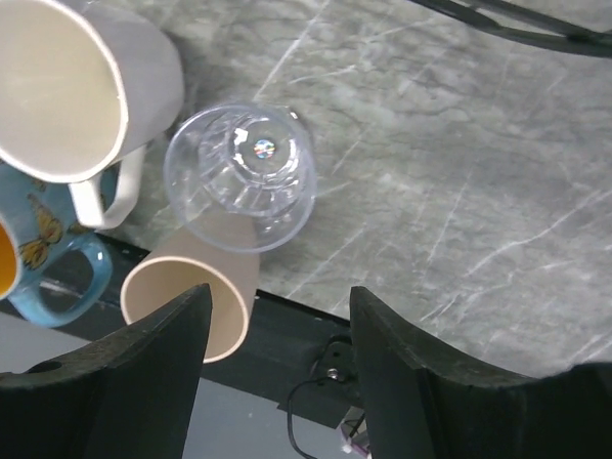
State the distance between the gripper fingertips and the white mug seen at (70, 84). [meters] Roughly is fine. My estimate: 0.17 m.
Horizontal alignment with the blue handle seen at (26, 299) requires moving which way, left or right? left
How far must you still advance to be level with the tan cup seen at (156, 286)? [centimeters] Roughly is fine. 6 cm or so.
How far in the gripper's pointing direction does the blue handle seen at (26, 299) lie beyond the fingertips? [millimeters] The blue handle seen at (26, 299) is 52 mm ahead.
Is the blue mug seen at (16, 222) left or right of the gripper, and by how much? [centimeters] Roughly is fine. Should be 15 cm to the left.
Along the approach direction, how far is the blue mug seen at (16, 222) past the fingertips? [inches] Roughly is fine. The blue mug seen at (16, 222) is 3 in ahead.
